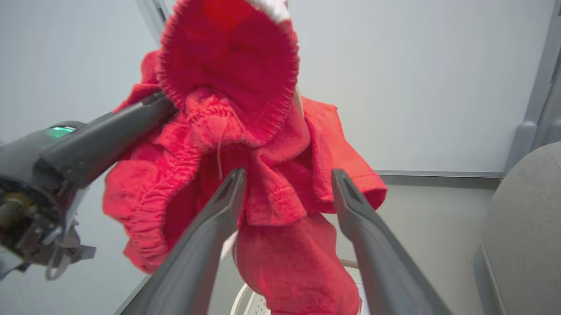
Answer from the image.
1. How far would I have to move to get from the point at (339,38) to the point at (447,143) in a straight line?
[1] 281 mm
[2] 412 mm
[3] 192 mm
2
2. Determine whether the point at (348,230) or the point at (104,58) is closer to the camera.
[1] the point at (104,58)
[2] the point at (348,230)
2
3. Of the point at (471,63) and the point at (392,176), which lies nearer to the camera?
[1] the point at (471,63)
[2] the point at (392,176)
1
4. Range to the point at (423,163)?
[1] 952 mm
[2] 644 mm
2
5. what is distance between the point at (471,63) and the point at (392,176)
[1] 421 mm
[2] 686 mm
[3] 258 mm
1
